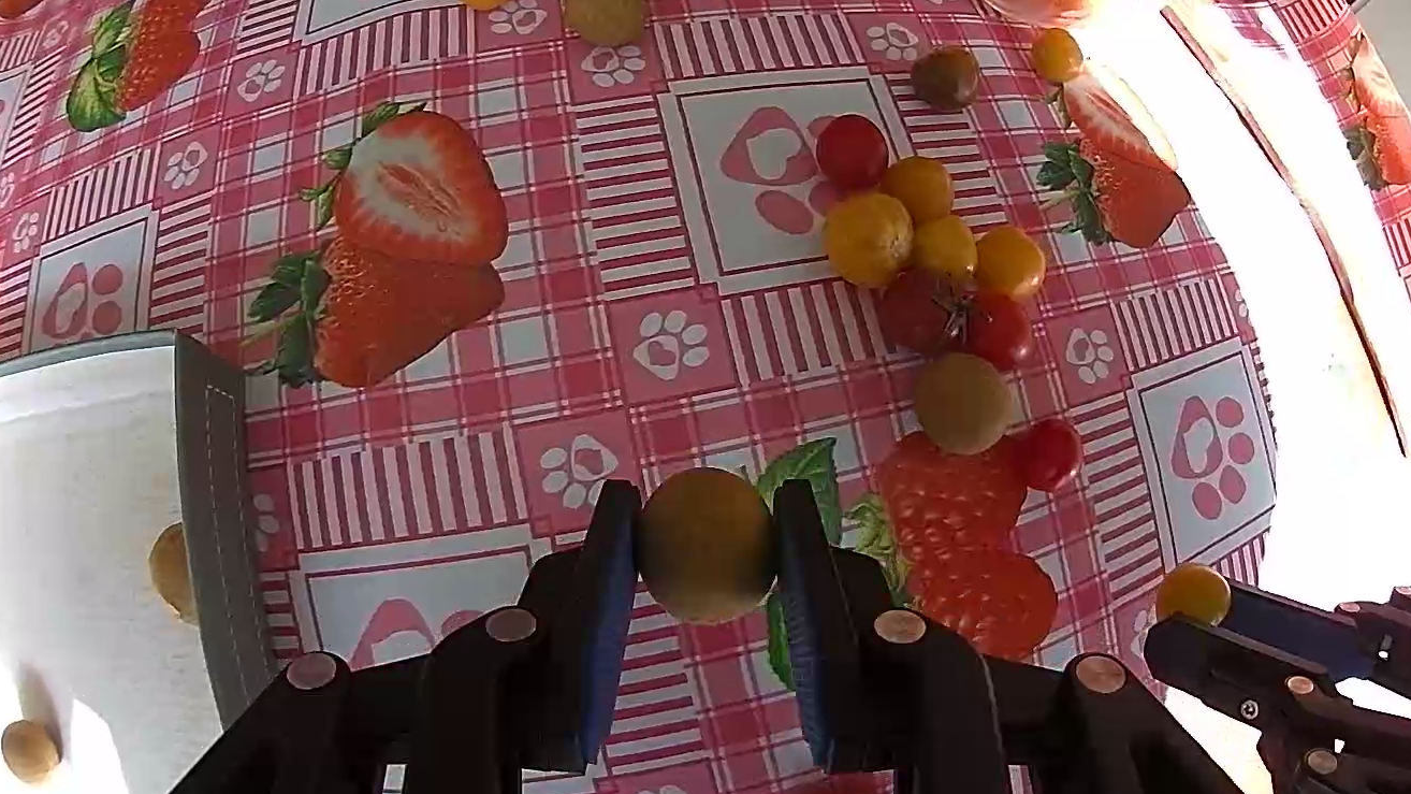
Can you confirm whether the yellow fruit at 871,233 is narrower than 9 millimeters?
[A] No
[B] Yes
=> A
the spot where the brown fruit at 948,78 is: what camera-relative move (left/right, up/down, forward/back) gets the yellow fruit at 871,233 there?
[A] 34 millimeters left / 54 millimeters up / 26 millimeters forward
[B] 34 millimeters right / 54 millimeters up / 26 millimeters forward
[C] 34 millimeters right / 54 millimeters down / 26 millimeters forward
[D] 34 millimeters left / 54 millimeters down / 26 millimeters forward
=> B
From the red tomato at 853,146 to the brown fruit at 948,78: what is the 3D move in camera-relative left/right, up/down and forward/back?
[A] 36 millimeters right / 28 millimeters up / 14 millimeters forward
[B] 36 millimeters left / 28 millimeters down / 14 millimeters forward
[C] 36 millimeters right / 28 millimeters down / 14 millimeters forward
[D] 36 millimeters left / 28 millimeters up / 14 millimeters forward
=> A
